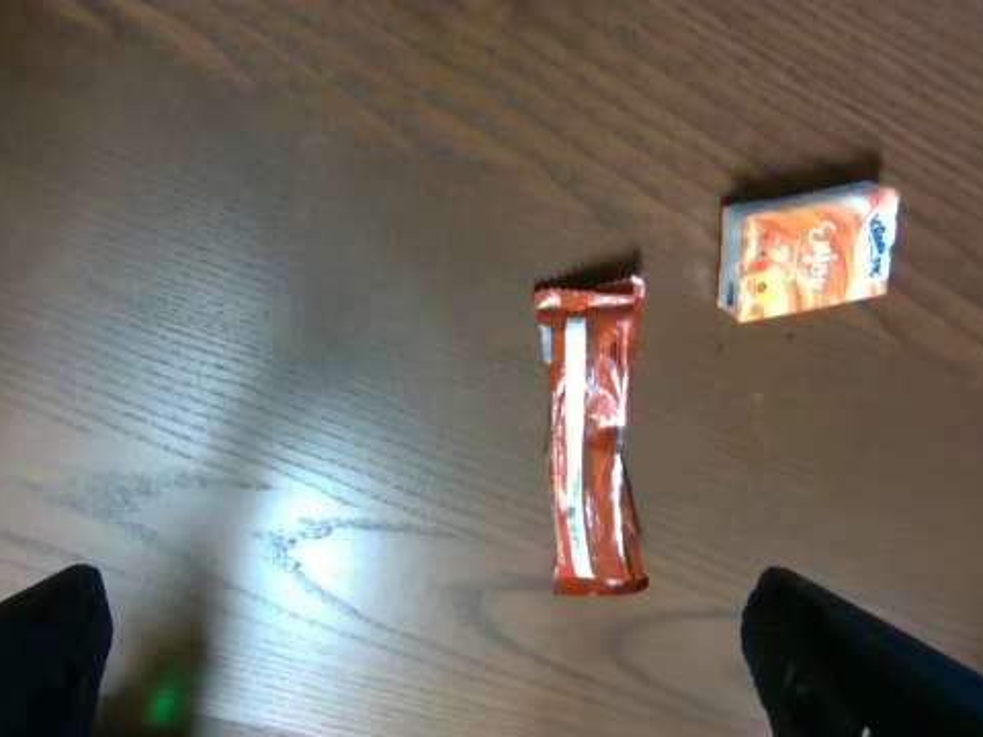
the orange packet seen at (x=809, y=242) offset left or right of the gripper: right: 17.3cm
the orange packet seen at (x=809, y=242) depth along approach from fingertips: 22.1cm
